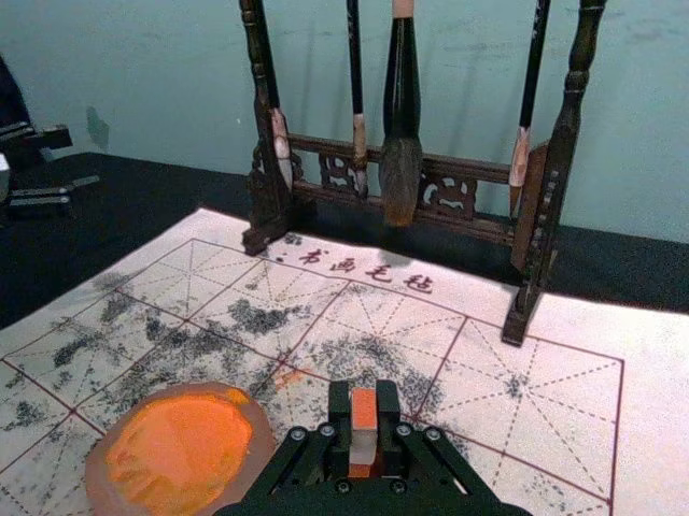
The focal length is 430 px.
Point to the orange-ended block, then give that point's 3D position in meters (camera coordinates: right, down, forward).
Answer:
(363,403), at (0.008, 0.054, 0.156)

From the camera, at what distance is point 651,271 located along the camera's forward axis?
0.334m

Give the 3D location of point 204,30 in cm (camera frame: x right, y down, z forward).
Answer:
(-16.7, -27.6, 50.8)

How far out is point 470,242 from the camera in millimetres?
391

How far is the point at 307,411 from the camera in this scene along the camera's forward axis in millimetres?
262

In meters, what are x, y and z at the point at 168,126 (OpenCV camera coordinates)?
(-0.257, -0.196, 0.625)

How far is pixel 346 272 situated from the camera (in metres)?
0.374

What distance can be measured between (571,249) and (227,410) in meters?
0.310

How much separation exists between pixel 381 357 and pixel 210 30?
1.451 feet

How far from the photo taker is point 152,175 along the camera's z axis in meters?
0.626

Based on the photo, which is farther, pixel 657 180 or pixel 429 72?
pixel 429 72

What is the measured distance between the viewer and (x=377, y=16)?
401mm

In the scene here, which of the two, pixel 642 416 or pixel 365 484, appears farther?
pixel 642 416

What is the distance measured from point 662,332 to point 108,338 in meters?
0.404

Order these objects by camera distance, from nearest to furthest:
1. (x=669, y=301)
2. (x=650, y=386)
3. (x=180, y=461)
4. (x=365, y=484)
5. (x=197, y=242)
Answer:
(x=365, y=484), (x=180, y=461), (x=650, y=386), (x=669, y=301), (x=197, y=242)

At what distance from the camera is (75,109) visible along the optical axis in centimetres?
72.3

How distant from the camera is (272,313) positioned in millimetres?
342

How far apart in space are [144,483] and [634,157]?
42.3 cm
